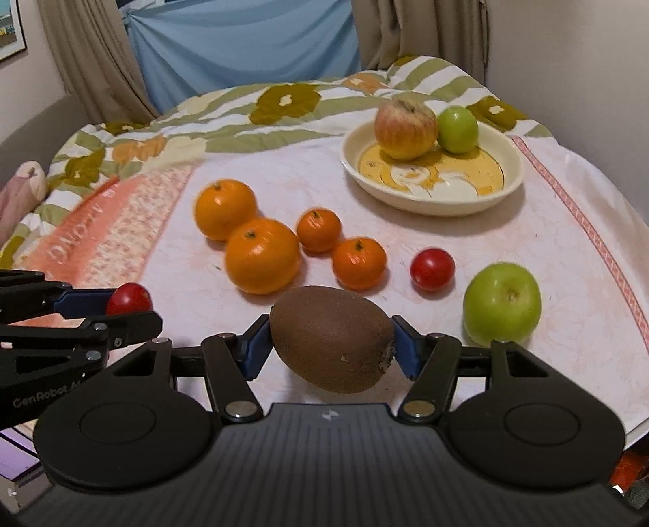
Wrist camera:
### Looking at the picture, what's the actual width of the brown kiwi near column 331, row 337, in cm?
Best guess: 5 cm.

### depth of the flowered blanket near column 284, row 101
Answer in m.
About 0.92 m.

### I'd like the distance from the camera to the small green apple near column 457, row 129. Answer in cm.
Depth: 30 cm.

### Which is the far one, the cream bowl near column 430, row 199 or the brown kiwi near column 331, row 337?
The cream bowl, by depth.

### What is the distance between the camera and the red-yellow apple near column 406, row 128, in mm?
Estimated at 278 mm.

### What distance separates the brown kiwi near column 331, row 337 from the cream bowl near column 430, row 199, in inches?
The distance is about 6 in.

